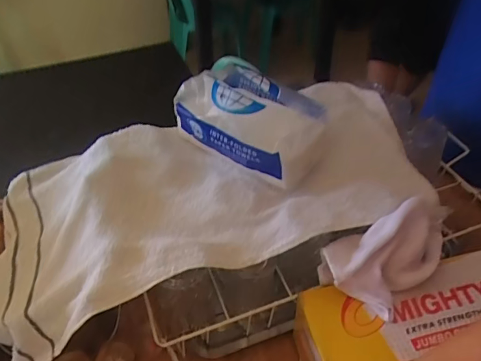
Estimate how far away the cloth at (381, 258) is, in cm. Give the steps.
Edge pixels: (428, 203), (346, 294)
Actual size: about 14.8 cm
Size in the image = sqrt((428 - 346)^2 + (294 - 203)^2) = 122 px
Focal length: about 430 px
Depth = focal length * actual size / size in the image = 430 * 14.8 / 122 = 52.2 cm
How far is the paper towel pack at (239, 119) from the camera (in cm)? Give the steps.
Edge pixels: (182, 83), (319, 157)
Actual size: about 21.3 cm
Size in the image = sqrt((319 - 182)^2 + (157 - 83)^2) = 156 px
Depth = focal length * actual size / size in the image = 430 * 21.3 / 156 = 58.7 cm
